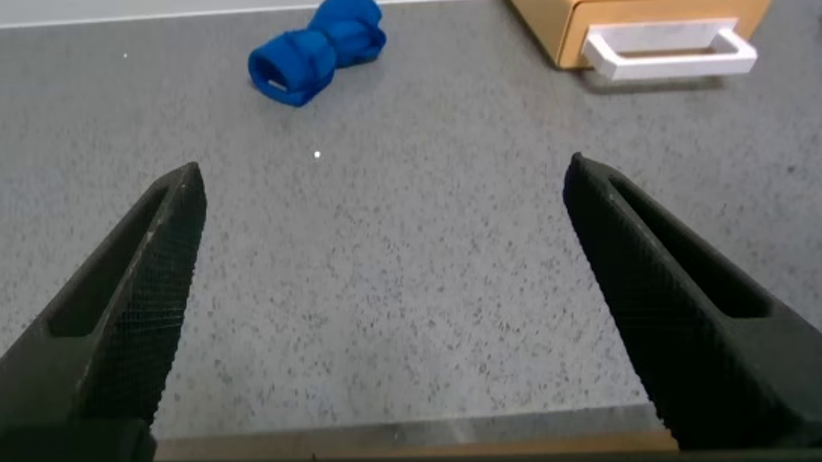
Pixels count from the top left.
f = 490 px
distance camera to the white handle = 486 millimeters
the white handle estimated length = 153 millimeters
